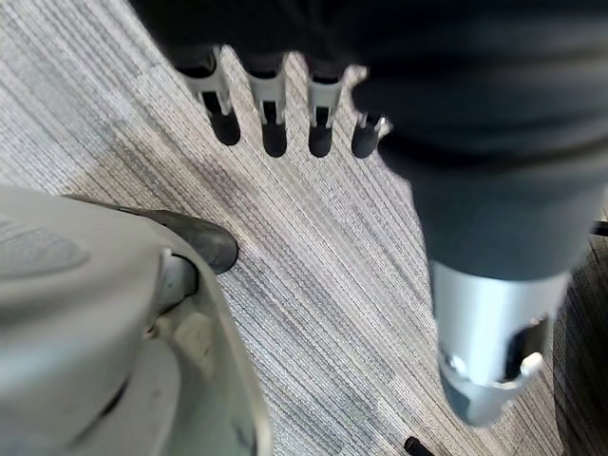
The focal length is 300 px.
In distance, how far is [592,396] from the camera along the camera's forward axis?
2.419 ft

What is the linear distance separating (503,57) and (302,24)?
0.042 metres

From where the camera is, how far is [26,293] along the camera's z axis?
83mm

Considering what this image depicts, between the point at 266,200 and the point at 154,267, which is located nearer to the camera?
the point at 154,267

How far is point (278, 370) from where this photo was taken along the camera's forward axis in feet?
1.418

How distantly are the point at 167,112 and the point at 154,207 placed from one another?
11.8 centimetres

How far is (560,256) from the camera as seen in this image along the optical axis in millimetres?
69

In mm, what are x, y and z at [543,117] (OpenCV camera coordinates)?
(42, -23, 54)

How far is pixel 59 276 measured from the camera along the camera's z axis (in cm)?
9.4

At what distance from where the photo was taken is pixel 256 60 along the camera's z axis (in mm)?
94

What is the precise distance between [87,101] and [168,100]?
8.4cm

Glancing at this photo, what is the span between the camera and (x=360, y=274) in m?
0.478

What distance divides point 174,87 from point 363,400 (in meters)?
0.529

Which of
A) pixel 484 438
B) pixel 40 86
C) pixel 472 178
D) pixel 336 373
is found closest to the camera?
pixel 472 178

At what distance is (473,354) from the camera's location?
91mm

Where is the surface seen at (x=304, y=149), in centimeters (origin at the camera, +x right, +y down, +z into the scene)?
(-0.8, -14.0, 43.7)

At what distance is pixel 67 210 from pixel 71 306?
2.67 inches

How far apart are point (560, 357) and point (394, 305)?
504 mm

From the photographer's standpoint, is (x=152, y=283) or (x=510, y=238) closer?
(x=510, y=238)

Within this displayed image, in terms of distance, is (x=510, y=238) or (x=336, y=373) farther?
(x=336, y=373)

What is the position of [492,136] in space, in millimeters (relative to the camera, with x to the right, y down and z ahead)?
(35, -21, 58)

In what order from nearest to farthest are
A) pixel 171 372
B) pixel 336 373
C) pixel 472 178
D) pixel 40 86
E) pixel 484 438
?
pixel 472 178
pixel 171 372
pixel 40 86
pixel 336 373
pixel 484 438

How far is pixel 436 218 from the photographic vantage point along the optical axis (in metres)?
0.074
